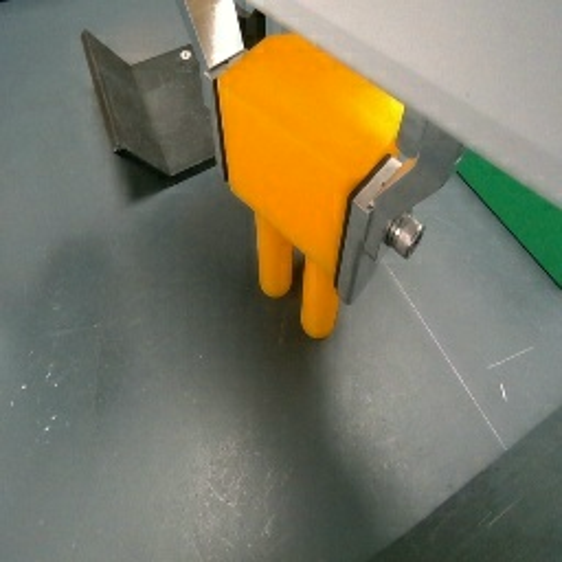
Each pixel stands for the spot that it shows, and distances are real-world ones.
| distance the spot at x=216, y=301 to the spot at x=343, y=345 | 3.0 inches |
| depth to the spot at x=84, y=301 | 8.0 inches |
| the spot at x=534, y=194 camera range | 7.9 inches |
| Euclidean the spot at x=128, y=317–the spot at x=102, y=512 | 3.0 inches |
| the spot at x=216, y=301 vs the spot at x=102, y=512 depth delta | 1.8 inches |
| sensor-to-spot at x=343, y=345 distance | 7.4 inches |
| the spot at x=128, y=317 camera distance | 7.8 inches |
